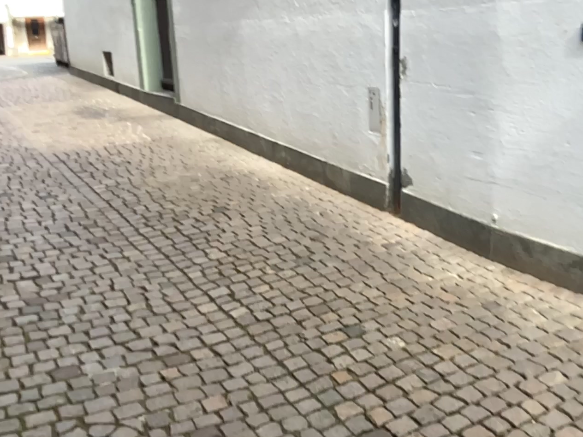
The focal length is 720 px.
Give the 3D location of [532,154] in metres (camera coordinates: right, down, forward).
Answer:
(1.20, -0.32, 3.53)

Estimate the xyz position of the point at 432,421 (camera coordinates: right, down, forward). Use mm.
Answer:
(500, 717, 2557)

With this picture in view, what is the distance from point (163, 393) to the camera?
2.81m

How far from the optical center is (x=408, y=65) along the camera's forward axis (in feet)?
14.3

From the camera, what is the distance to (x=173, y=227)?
4706 mm

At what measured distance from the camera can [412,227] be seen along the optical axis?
14.6 feet

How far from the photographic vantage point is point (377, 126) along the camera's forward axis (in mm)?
4776

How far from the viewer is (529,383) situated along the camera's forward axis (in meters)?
2.71

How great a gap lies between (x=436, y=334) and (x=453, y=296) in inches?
15.7

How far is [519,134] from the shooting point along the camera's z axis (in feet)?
11.8

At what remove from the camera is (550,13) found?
329cm

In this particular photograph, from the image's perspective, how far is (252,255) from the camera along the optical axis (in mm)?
4180

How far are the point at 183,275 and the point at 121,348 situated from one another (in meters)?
0.83

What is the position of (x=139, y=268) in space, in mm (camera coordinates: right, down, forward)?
(-837, 277, 4053)

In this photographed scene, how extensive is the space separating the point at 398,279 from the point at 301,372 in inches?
39.0
